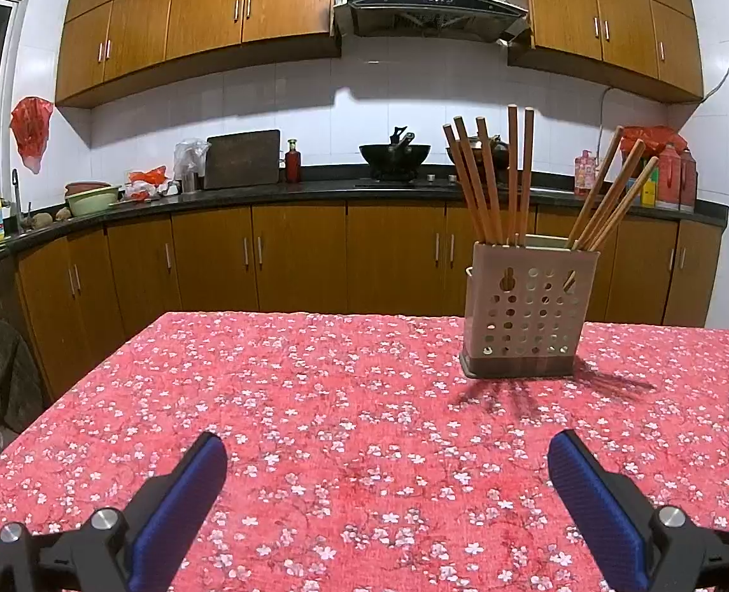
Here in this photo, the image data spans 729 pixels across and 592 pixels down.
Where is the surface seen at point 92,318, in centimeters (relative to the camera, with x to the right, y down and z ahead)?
(-121.8, 7.2, 143.7)

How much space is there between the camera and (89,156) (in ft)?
6.48

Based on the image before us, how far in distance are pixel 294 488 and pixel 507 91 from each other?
7.086 feet

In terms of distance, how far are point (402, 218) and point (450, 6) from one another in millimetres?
1004

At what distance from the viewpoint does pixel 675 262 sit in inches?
57.60

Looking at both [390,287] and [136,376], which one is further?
[390,287]

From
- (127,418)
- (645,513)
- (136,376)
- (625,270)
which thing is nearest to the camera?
(645,513)

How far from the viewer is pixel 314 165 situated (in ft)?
6.50

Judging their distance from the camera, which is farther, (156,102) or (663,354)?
(156,102)

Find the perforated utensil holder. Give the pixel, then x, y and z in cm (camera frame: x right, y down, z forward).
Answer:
(528, 317), at (16.7, 2.1, 37.5)

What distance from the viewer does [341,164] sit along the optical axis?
1.98 meters

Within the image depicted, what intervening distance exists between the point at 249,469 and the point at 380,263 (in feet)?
4.31

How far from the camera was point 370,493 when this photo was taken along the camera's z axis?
249mm

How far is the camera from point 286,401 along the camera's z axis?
0.36 metres

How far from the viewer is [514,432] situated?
0.30 m

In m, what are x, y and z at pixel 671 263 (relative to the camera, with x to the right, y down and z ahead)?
(1.478, -0.192, 1.470)

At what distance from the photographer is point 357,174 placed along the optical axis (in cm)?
198.5

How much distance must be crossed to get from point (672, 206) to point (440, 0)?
154.0 cm
